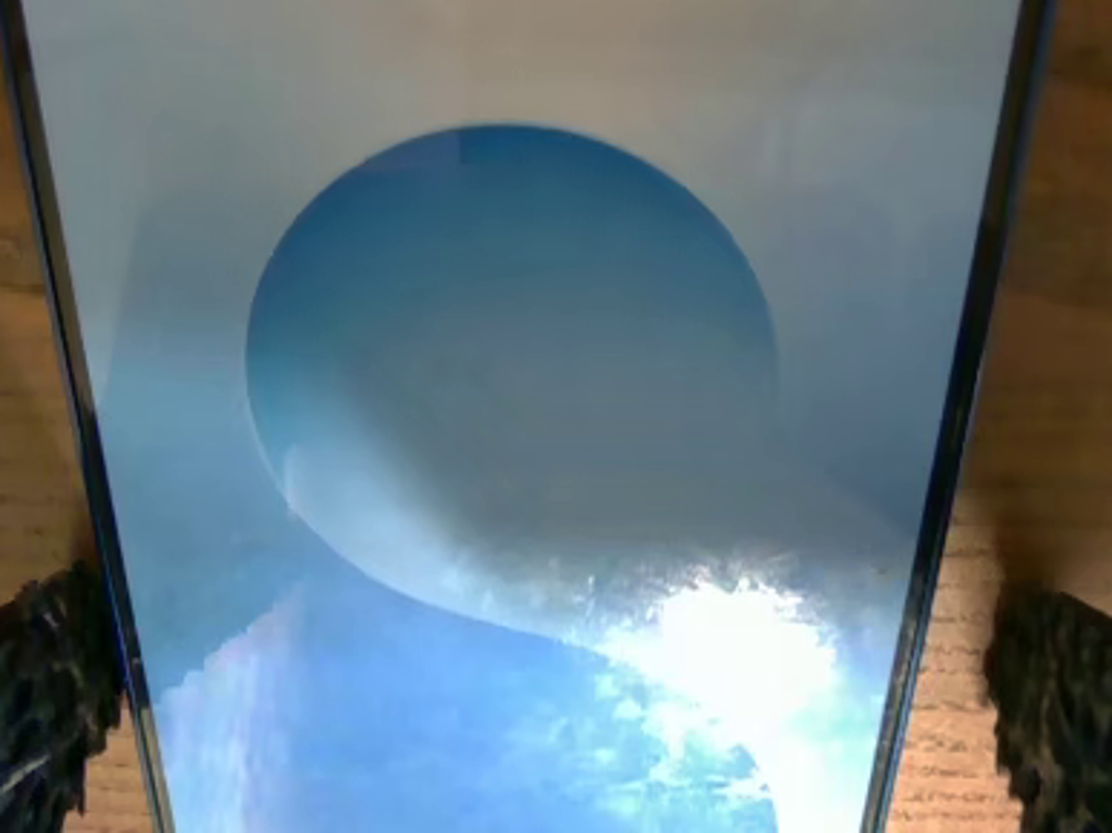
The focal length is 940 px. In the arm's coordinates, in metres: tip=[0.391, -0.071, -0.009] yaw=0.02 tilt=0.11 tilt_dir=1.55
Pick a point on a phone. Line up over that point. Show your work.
Phone: pixel (524, 317)
Going straight down, the gripper lands at: (546, 647)
Offset right in the image ~ -0.002 m
Offset up in the image ~ 0.039 m
Image right, in the arm's axes = (cos(yaw), sin(yaw)) = (cos(0.02), sin(0.02)) = (1.000, 0.020)
Image up, in the arm's axes = (-sin(yaw), cos(yaw)) = (-0.020, 1.000)
Move = offset right * image right + offset up * image up = -0.002 * (1.000, 0.020) + 0.039 * (-0.020, 1.000) = (-0.003, 0.039) m
Target = tip + move = (0.391, -0.071) + (-0.003, 0.039) = (0.388, -0.032) m
Distance to move = sqrt((-0.003)**2 + 0.039**2) = 0.039 m
Lined up already (within 0.02 m)? 0.039 >= 0.02, so no
